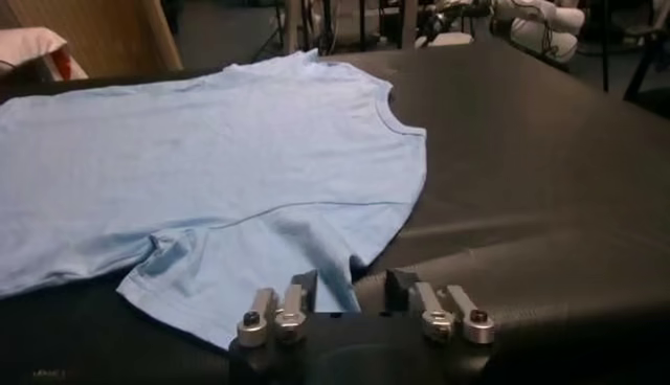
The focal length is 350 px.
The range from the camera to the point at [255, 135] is 411 mm.
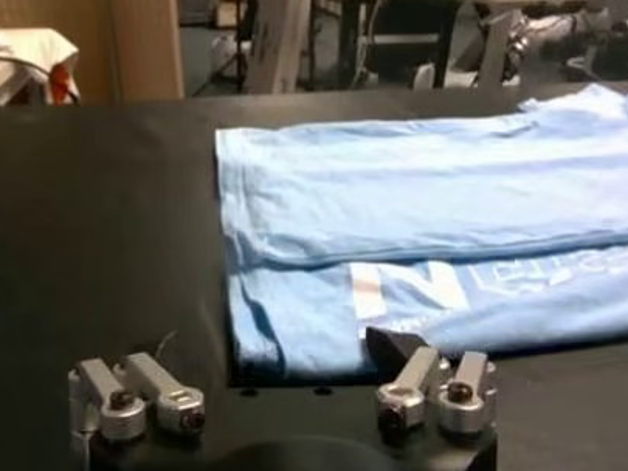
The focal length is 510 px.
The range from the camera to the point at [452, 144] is 461 mm.
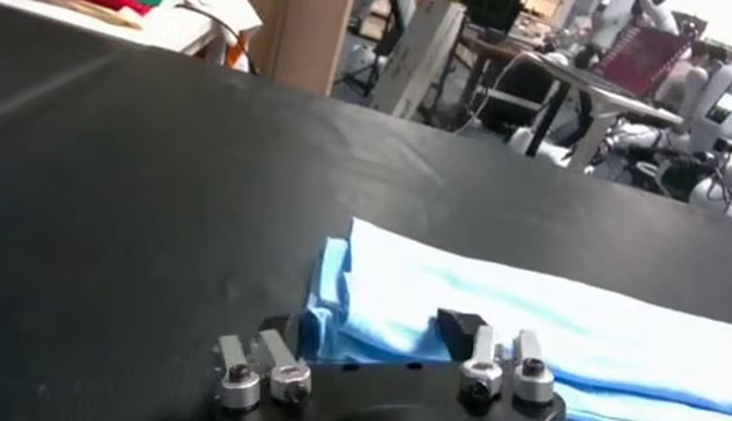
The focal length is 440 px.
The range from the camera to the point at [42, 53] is 415 mm.
